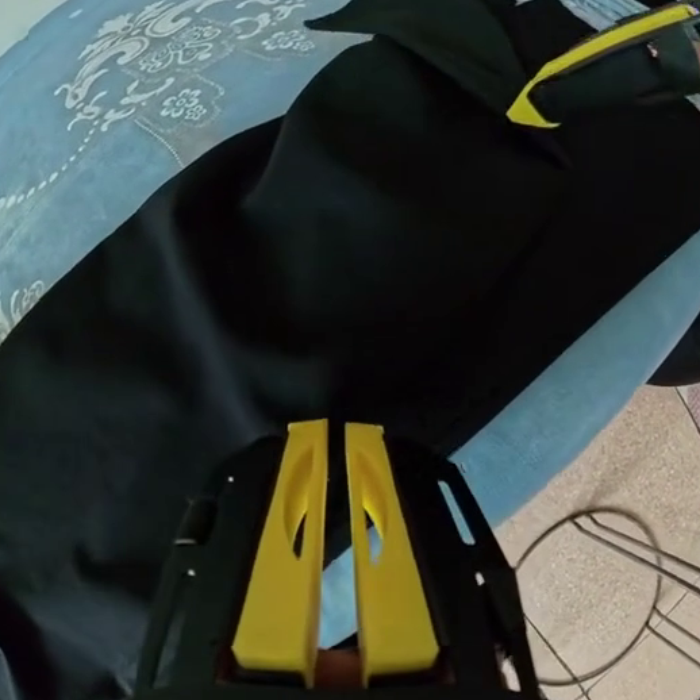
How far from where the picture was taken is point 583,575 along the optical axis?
0.779 meters

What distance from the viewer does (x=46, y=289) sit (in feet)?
1.066

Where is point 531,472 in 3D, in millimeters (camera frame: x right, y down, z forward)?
(136, 84, 251)

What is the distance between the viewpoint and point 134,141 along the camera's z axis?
360 millimetres

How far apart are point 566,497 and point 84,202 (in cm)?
110.0

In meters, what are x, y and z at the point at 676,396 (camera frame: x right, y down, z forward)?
(0.950, 0.073, 0.863)

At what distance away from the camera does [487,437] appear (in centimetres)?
24.7

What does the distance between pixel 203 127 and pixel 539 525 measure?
3.356ft

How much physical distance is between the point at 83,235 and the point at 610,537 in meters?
1.231

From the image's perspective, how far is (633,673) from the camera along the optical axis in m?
0.688

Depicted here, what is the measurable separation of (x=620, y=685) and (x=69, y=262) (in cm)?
165.5

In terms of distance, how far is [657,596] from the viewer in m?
0.741

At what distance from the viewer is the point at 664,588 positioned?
74.5 cm

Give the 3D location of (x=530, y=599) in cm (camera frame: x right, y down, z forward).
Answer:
(49.4, 62.7, 78.4)

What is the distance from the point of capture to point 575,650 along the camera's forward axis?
73.8 centimetres

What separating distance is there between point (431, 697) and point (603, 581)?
3.760 feet

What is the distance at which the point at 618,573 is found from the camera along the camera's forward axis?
2.523ft
